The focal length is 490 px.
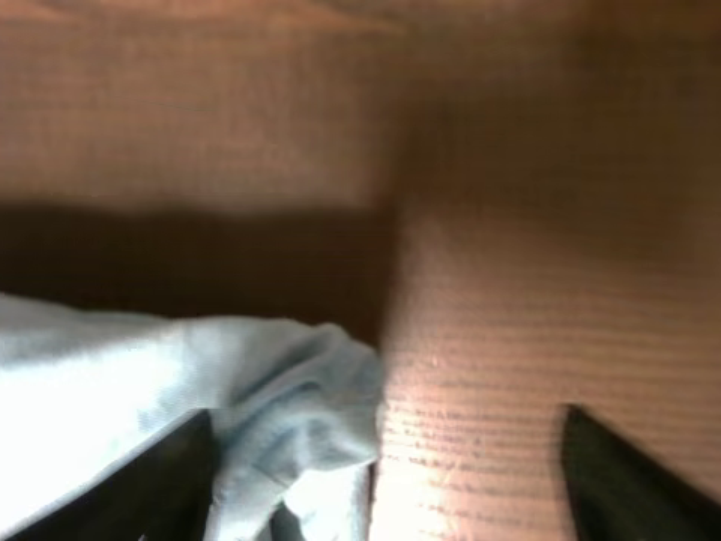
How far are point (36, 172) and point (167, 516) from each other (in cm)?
13.6

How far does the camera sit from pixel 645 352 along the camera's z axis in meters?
0.150

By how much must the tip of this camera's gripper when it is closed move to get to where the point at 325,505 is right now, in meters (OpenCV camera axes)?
(-0.016, 0.045, 0.070)

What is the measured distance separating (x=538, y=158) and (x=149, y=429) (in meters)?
0.144

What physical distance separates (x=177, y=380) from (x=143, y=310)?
0.037 m

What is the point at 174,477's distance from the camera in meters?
0.074

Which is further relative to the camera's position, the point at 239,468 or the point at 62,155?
the point at 62,155

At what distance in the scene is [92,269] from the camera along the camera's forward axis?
16.6cm

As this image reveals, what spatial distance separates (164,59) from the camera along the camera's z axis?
15.5 cm

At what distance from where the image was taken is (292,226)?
157mm

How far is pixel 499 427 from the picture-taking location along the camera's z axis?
15.8cm

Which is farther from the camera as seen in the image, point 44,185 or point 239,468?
point 44,185

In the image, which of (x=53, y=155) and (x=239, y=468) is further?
(x=53, y=155)

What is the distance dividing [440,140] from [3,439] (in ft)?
0.532

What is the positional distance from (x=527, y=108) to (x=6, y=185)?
17.0 centimetres

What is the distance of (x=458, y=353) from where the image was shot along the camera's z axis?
0.156 m

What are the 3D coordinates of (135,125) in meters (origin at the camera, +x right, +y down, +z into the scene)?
(-0.071, -0.046, 0.159)

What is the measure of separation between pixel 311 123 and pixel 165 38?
2.09 inches

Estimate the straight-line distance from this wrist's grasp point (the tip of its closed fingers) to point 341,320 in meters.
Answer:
0.068

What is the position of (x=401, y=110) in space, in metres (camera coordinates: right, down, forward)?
(0.013, -0.049, 0.149)

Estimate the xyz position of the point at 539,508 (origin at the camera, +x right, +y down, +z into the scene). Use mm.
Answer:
(60, 80, 160)

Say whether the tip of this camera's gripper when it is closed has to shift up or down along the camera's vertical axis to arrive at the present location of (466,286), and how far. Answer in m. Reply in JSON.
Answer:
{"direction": "up", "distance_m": 0.029}

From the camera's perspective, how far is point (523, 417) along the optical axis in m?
0.157

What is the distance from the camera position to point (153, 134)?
0.519ft

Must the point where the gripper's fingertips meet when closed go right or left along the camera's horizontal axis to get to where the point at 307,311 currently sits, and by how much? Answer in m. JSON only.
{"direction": "left", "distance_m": 0.022}
